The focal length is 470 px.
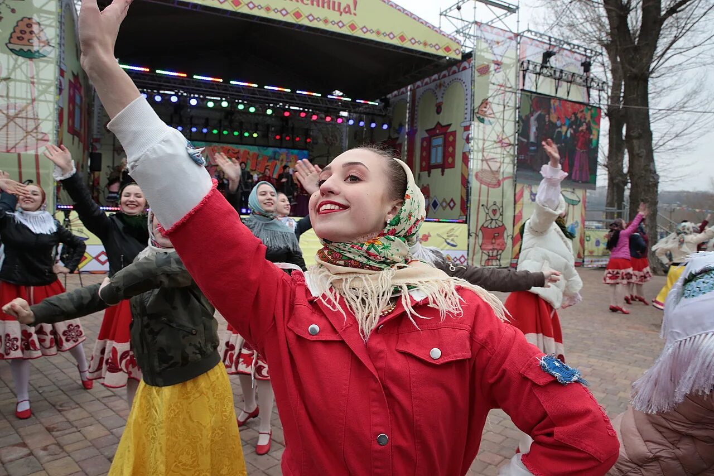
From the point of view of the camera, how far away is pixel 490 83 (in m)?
13.4

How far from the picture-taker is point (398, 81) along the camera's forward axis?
15391mm

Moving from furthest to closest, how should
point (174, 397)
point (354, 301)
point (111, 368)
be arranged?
point (111, 368) → point (174, 397) → point (354, 301)

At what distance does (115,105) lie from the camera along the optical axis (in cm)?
101

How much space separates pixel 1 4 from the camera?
831cm

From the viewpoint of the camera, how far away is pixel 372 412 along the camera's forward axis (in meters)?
1.14

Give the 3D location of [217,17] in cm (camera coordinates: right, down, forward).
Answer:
(-406, -641, 1367)

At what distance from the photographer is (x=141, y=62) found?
51.9 feet

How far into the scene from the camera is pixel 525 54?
18266mm

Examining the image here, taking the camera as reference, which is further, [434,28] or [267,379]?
[434,28]

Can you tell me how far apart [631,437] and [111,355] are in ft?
10.7

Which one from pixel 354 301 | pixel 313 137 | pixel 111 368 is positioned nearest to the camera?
pixel 354 301

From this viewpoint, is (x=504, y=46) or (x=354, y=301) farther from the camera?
(x=504, y=46)

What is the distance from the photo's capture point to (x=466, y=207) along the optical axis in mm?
13594

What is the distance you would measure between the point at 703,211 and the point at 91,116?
21664 millimetres

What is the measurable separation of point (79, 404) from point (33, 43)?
299 inches

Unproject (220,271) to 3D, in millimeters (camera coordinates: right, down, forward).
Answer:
(-307, 75, 1060)

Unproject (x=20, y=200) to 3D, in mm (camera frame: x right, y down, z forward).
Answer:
(-2914, -323, 4070)

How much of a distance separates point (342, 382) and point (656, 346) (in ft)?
23.8

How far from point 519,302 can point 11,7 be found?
9898mm

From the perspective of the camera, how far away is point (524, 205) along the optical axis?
1530cm

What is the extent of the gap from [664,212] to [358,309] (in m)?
23.5

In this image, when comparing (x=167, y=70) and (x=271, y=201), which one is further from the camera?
(x=167, y=70)
